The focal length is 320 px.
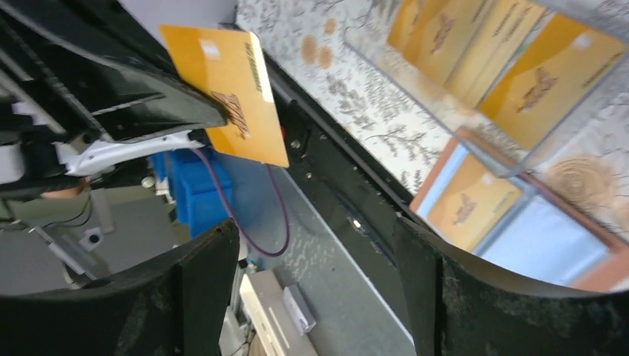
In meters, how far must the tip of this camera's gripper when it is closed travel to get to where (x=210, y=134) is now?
0.10

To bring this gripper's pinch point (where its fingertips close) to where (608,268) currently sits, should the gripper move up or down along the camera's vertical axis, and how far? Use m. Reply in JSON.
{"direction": "down", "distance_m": 0.040}

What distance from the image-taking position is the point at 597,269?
0.22 m

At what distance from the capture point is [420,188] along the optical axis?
1.102ft

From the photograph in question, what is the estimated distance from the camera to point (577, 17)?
21.0cm

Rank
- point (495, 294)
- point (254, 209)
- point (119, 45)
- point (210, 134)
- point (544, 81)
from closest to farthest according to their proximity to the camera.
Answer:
point (495, 294) < point (119, 45) < point (210, 134) < point (544, 81) < point (254, 209)

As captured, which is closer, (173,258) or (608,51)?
(173,258)

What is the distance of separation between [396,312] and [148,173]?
1304mm

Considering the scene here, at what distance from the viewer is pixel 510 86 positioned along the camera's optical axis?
0.25 meters

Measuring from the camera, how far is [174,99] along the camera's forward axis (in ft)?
0.57

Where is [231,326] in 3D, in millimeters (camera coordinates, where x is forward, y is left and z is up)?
(1028, 279, -467)

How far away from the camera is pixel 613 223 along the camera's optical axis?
21.7 cm

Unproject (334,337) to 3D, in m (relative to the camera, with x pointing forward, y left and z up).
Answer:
(0.553, -0.030, -0.269)

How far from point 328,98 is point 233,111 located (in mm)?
285

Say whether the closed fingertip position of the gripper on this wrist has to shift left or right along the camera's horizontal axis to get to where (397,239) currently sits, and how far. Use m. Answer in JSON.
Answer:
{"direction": "right", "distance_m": 0.036}

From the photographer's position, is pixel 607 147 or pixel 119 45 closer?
pixel 119 45

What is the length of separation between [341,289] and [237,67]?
0.43 m

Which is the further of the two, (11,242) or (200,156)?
(11,242)

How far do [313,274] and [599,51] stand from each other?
48.3cm

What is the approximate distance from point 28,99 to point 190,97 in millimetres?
90

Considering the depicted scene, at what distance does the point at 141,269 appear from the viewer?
8.5 cm

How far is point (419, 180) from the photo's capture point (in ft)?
1.13

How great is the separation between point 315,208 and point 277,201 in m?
0.14

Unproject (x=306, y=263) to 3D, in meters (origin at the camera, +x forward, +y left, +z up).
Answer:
(0.585, 0.020, -0.149)

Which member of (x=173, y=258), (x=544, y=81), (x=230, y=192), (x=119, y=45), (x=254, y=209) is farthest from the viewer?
(x=230, y=192)

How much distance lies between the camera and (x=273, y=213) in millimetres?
660

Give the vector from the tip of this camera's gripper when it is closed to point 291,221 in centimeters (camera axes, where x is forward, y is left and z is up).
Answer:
(44.9, 4.7, -5.5)
